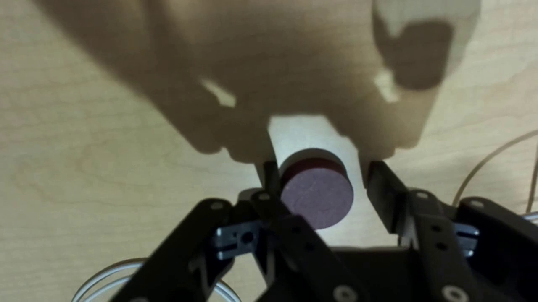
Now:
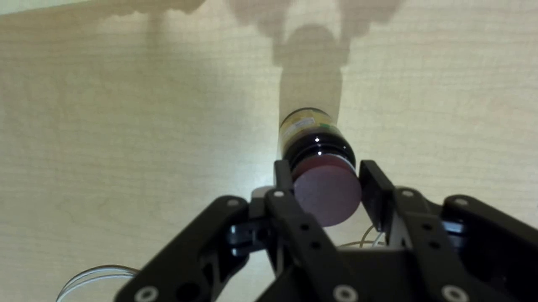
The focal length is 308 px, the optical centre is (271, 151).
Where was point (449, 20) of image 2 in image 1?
out of view
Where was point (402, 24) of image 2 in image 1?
out of view
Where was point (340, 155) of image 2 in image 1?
moved
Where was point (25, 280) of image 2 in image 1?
out of view
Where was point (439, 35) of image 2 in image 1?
out of view
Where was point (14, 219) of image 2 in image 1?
out of view
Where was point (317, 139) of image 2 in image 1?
moved
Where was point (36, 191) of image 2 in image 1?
out of view
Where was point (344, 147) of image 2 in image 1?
moved
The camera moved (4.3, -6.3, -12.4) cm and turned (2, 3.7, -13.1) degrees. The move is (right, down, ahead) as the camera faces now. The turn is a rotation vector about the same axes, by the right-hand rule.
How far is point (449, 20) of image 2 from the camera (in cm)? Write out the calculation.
In image 1: out of view, so can't triangulate
Depth by eye ~ 22.3 cm
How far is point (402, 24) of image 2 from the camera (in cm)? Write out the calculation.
In image 1: out of view, so can't triangulate
Depth by eye ~ 22.4 cm
